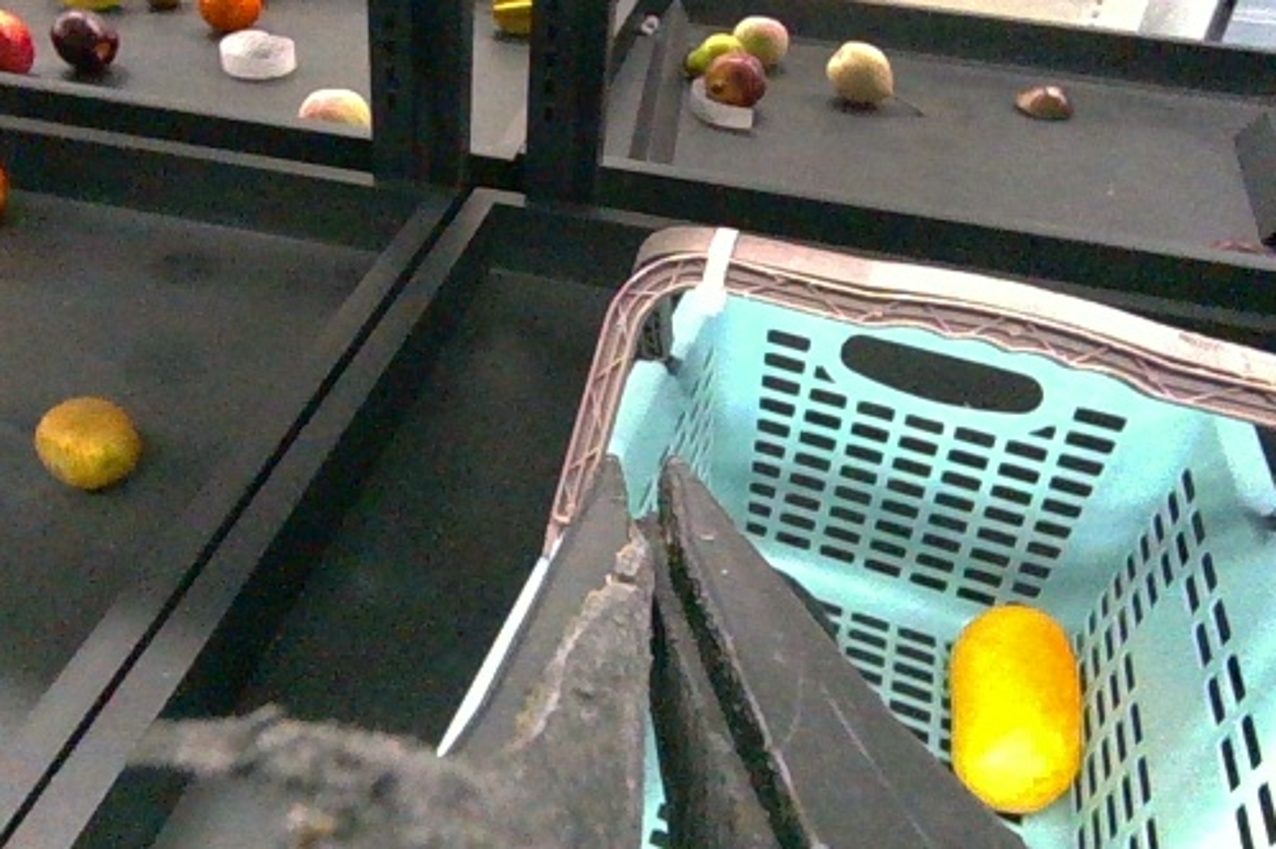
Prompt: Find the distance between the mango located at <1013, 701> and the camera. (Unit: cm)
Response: 50.9 cm from the camera.

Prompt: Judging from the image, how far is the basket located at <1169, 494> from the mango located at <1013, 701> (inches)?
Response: That's roughly 5.2 in.

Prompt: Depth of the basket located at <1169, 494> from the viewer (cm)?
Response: It's roughly 51.4 cm from the lens.

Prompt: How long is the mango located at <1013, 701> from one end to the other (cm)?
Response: I'd say 10.9 cm.

